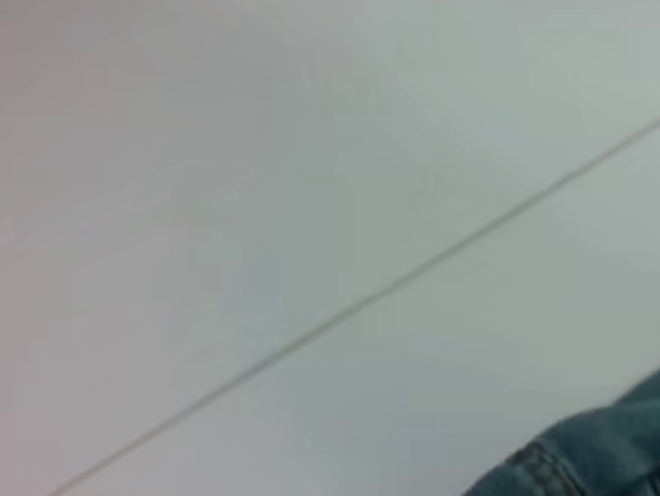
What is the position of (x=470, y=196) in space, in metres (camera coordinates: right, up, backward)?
(0.070, 0.026, -0.525)

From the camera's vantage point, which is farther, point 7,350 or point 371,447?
point 7,350

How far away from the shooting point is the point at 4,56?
0.748m

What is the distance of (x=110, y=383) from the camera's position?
17.83 inches

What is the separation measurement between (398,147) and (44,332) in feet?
0.681

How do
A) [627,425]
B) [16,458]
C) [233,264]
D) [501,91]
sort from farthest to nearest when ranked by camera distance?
[501,91] → [233,264] → [16,458] → [627,425]

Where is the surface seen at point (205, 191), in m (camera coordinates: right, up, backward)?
(-0.066, 0.030, -0.566)

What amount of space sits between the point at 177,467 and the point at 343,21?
0.391 metres

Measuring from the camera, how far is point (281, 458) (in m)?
0.402

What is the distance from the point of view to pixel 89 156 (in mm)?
615

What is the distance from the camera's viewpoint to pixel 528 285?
461 millimetres

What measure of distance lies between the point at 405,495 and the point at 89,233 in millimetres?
247

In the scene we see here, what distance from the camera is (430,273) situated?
479 mm

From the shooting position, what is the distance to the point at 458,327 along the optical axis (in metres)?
0.446

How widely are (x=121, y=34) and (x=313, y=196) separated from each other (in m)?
0.275

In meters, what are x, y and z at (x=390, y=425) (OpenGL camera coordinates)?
(0.023, -0.068, -0.407)

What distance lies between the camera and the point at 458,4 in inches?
27.92

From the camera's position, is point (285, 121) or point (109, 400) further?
point (285, 121)

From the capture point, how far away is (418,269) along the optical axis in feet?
1.582

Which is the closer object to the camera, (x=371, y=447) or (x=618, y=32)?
(x=371, y=447)

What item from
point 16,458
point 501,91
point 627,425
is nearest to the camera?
point 627,425

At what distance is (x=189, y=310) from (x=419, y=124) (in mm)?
181

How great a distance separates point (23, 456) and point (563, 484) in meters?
0.213
